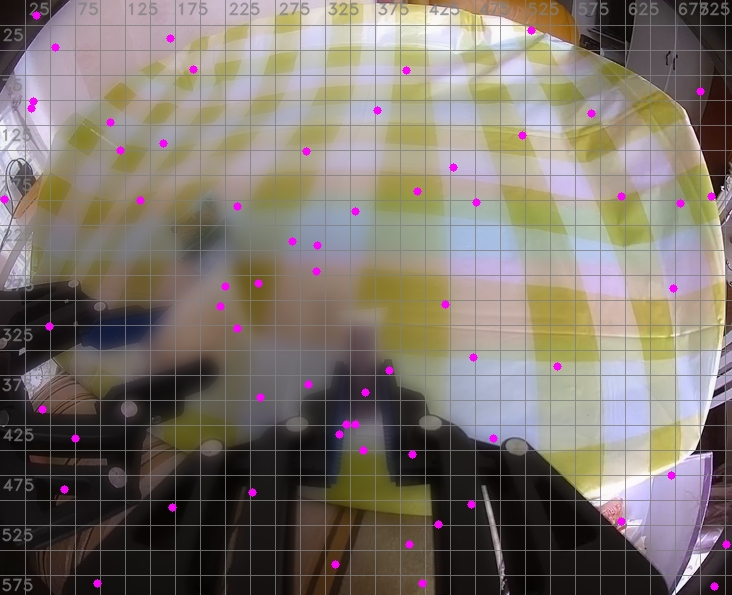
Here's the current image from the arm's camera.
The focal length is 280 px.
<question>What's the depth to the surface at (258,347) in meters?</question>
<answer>About 0.162 m.</answer>
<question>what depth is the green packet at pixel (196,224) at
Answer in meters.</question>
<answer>About 0.196 m.</answer>
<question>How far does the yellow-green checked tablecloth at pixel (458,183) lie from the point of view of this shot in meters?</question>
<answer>About 0.225 m.</answer>
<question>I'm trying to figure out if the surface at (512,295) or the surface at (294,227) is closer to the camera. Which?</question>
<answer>The surface at (512,295).</answer>
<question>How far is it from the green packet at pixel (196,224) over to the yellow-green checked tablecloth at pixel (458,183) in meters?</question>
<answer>About 0.227 m.</answer>
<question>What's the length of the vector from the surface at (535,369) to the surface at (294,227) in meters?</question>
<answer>About 0.196 m.</answer>
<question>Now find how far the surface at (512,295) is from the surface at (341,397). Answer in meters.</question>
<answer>About 0.134 m.</answer>
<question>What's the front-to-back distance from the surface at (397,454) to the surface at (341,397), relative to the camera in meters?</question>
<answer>About 0.024 m.</answer>
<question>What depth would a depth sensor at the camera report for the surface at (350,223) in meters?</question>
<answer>About 0.206 m.</answer>
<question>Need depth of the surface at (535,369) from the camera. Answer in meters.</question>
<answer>About 0.143 m.</answer>
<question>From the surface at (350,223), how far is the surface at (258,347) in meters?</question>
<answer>About 0.111 m.</answer>
